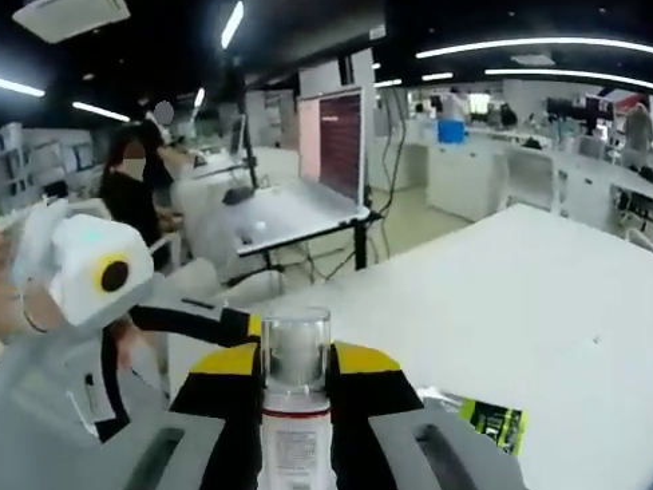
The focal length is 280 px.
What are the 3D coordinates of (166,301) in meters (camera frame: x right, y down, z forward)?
(-0.118, 0.045, 0.186)

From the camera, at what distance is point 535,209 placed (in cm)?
83.0

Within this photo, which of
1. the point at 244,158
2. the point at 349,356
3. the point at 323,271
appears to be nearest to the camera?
the point at 349,356

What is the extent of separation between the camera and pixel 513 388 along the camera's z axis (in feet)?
0.924

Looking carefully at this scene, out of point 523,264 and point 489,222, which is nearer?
point 523,264

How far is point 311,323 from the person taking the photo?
106mm

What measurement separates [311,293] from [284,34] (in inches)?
22.05

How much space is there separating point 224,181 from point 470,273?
1433 millimetres

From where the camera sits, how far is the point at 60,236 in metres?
0.111

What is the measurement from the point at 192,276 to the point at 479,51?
18.863ft

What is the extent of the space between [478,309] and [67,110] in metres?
5.603

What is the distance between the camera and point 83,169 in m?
3.307

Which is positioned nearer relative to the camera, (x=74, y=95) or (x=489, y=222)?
(x=489, y=222)

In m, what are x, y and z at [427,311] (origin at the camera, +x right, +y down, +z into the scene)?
(0.176, 0.116, 0.464)

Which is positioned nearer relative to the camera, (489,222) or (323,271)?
(489,222)

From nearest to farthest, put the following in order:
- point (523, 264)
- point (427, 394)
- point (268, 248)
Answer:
point (427, 394)
point (268, 248)
point (523, 264)

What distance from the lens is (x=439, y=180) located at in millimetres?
2756

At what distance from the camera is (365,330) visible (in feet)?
1.449

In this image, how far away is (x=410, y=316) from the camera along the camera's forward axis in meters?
0.457

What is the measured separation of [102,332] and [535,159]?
202.6cm

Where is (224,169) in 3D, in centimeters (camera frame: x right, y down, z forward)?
(-50.9, -37.6, 131.8)

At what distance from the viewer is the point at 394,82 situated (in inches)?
177.87

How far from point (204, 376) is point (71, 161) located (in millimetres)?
5389
